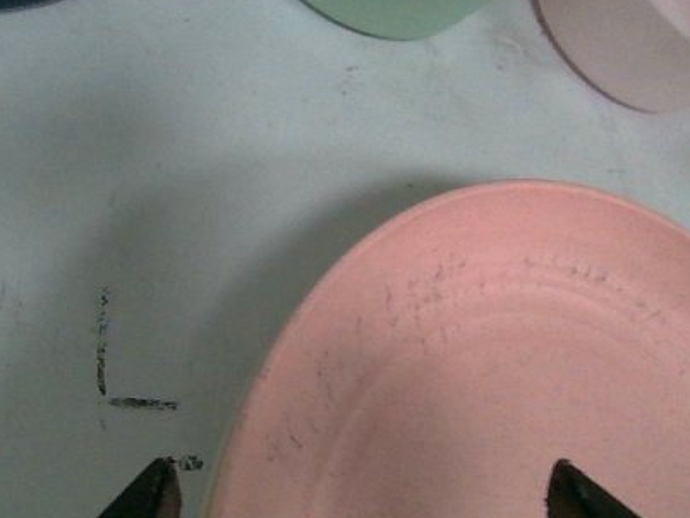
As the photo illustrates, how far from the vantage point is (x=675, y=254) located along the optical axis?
0.745 feet

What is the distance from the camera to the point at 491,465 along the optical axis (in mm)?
189

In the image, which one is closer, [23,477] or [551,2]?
[23,477]

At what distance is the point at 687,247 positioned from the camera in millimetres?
226

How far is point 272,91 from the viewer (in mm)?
224

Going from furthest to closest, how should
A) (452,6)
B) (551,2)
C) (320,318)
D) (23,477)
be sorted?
(551,2) > (452,6) > (320,318) > (23,477)

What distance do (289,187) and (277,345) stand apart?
7.0 centimetres

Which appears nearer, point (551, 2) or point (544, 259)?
point (544, 259)

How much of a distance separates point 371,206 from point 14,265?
0.358 feet

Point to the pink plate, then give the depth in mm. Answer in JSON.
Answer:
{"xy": [510, 448], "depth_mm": 194}

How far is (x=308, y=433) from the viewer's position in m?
0.165

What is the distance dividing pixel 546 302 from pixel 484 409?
4.3cm

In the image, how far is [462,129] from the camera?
257mm

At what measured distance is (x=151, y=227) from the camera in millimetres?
186

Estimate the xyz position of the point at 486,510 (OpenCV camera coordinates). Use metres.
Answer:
(0.038, 0.068, 0.183)

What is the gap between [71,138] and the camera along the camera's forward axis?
0.186 meters

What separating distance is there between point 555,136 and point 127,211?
17.3 cm

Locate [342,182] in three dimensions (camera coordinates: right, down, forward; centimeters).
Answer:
(-0.1, -2.4, 22.2)
